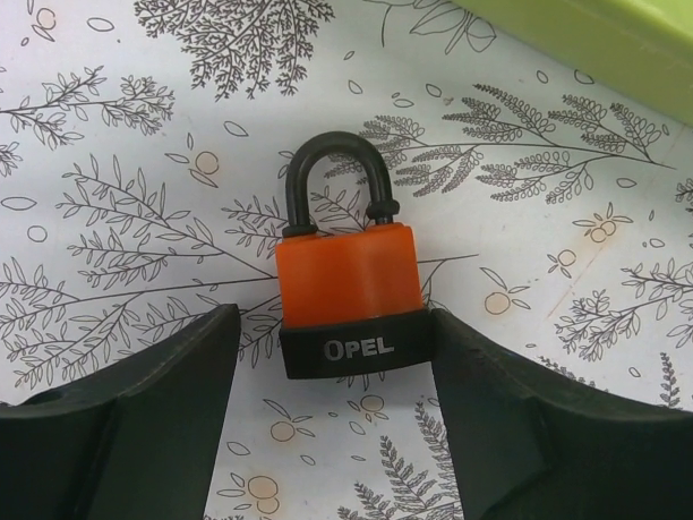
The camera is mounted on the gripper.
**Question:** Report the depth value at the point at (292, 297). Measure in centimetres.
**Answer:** 13.2 cm

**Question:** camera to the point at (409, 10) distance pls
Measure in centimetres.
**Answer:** 13.6 cm

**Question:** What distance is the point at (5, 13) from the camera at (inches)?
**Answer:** 5.2 in

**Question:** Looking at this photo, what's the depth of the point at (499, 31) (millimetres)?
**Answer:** 138 mm

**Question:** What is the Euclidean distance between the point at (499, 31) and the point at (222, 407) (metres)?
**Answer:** 0.142 m

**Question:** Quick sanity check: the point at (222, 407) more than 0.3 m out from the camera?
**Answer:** no

